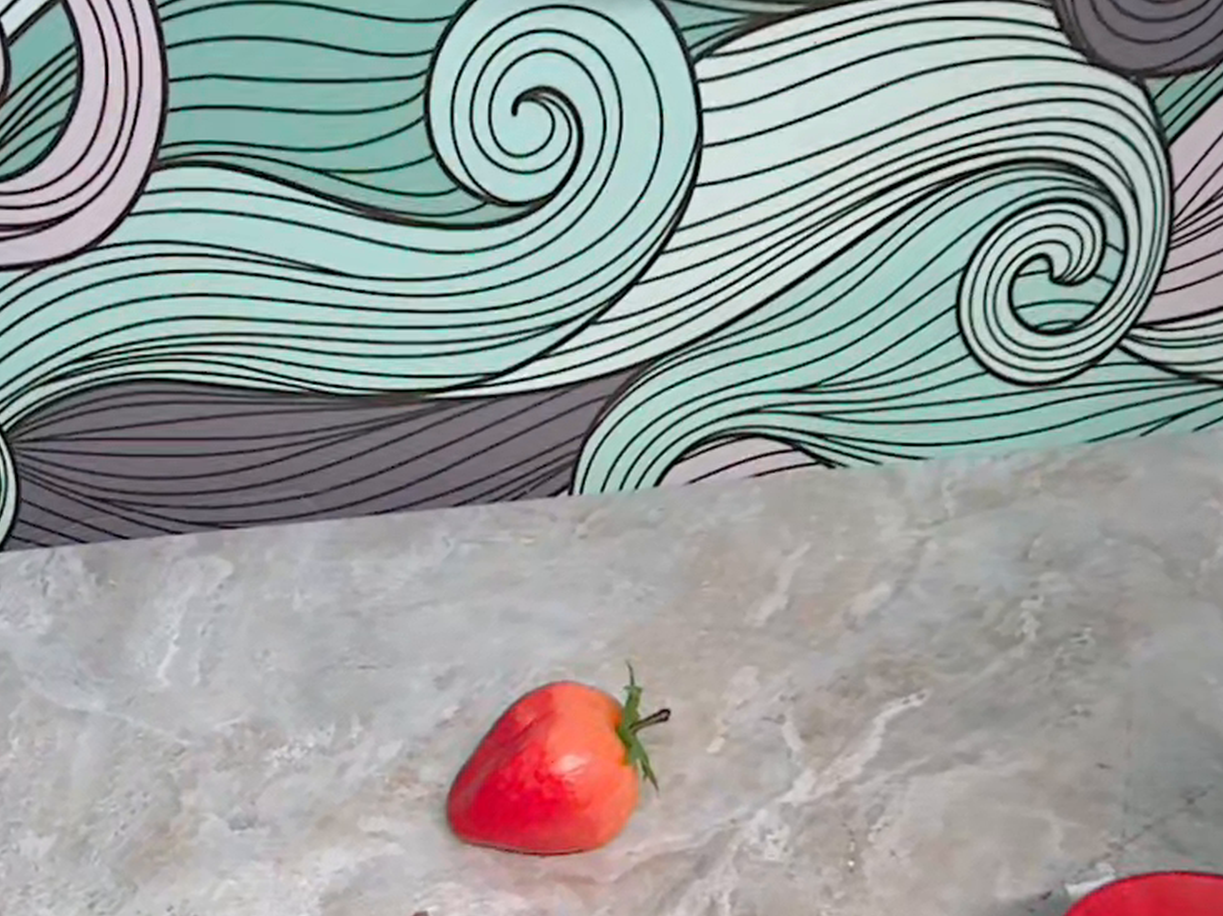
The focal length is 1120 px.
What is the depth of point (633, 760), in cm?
39.9
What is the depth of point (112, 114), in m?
0.542
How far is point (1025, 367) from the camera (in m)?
0.640
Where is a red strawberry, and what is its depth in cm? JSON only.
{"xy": [545, 796], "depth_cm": 39.3}
